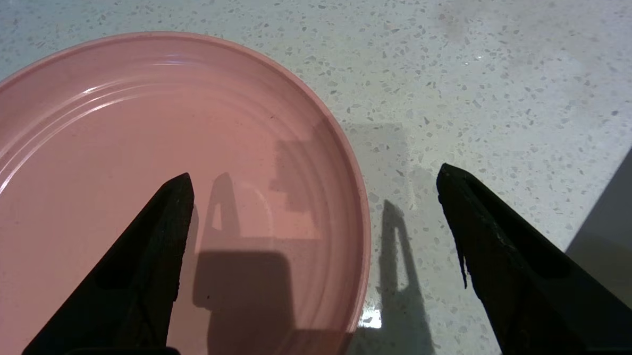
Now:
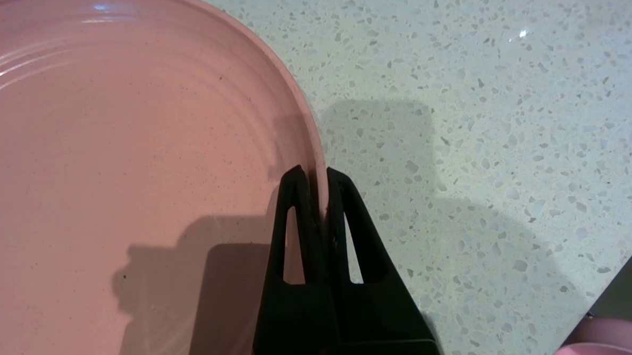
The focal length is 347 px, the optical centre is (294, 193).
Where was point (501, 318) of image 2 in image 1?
[457, 321]
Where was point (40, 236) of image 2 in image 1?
[53, 284]
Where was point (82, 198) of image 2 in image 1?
[88, 247]
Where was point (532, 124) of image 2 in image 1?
[471, 153]
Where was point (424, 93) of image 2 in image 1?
[379, 133]
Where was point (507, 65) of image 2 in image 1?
[447, 104]
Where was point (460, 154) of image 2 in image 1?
[413, 183]
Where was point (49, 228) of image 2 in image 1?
[61, 276]
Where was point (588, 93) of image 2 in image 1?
[514, 123]
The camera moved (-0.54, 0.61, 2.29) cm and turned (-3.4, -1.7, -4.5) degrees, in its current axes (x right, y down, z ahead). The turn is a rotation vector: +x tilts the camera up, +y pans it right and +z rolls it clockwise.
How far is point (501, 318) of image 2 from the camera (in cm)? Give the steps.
Same point in image 1: (457, 321)
Lens distortion: small
Corrected for the turn = (457, 321) rotated by (3.4, 1.7, 4.5) degrees = (456, 312)
Shift in x = 456 − 501 = -45 px
Pixels from centre = 456 − 294 = 162 px
Depth = (focal length × move right − pixels from centre × move ahead) / shift = (347 × (-0.54) − 162 × 2.29) / (-45) = (-187.38 − 370.98) / (-45) = -558.36 / (-45) = 12.4 cm
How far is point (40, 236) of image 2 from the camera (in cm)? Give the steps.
Same point in image 1: (53, 284)
Lens distortion: small
Corrected for the turn = (53, 284) rotated by (3.4, 1.7, 4.5) degrees = (65, 243)
Shift in x = 65 − 40 = 25 px
Pixels from centre = 65 − 294 = -229 px
Depth = (focal length × move right − pixels from centre × move ahead) / shift = (347 × (-0.54) − (-229) × 2.29) / 25 = (-187.38 − (-524.41)) / 25 = 337.03 / 25 = 13.5 cm
